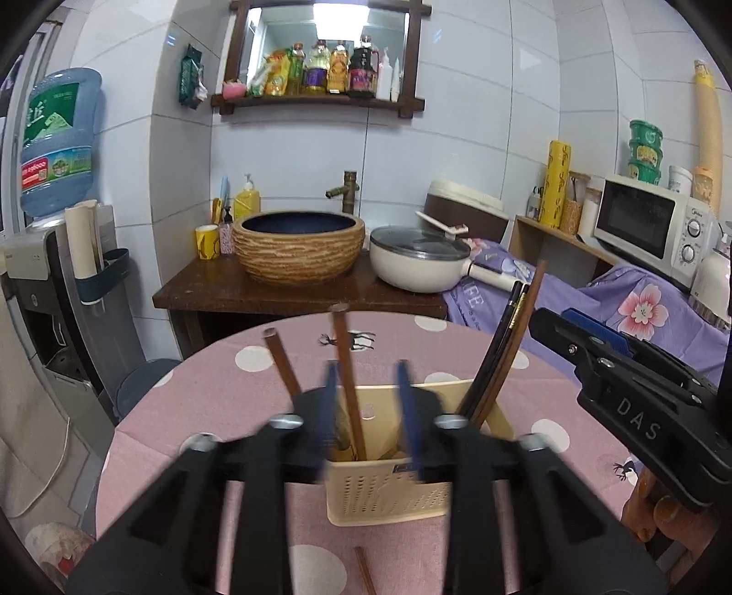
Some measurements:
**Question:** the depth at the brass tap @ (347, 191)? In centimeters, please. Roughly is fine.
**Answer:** 90 centimeters

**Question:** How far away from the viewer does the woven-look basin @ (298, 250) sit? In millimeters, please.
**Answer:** 628 millimeters

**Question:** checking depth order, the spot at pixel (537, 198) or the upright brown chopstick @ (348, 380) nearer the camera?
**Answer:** the upright brown chopstick @ (348, 380)

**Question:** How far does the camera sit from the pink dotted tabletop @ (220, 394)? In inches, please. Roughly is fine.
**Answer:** 14 inches

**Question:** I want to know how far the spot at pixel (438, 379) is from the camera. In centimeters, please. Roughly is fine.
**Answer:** 44 centimeters

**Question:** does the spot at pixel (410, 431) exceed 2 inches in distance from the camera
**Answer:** yes

